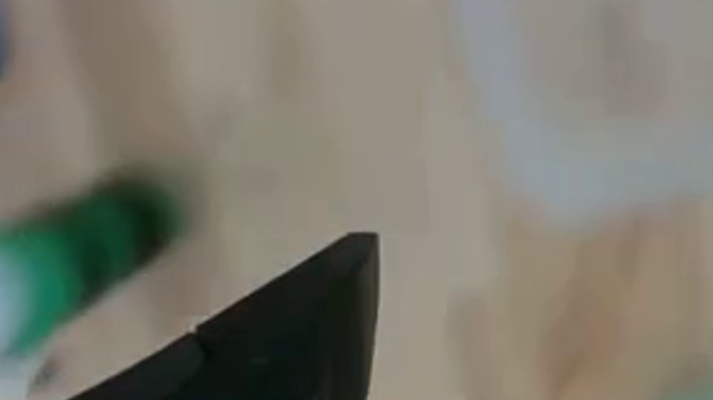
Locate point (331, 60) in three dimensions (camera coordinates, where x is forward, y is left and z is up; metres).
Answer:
(0.262, 0.007, 0.045)

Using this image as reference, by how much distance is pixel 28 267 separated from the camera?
0.725ft

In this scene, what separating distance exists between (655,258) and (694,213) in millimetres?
19

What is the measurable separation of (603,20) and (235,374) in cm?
19.7

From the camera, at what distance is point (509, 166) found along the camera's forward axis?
0.840 feet

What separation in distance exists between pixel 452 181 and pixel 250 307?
0.599 feet

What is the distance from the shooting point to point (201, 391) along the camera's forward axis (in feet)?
0.227

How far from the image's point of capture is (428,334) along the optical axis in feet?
0.918

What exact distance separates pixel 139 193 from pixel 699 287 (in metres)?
0.188

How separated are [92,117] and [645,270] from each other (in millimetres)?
193

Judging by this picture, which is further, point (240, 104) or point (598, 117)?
point (240, 104)

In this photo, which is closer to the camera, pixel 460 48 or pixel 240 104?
pixel 460 48

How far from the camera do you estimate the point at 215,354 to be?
0.248 feet

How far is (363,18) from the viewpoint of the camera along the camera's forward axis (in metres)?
0.256

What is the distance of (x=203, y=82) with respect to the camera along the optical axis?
0.276 meters

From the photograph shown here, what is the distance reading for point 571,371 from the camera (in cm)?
26.9

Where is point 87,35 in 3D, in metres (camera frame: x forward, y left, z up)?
(0.283, 0.089, 0.056)

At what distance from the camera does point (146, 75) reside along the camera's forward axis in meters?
0.281

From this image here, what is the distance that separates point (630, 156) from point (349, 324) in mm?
177

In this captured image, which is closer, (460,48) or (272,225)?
(460,48)

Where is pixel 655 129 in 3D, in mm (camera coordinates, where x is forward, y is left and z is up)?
(240, -93, 22)
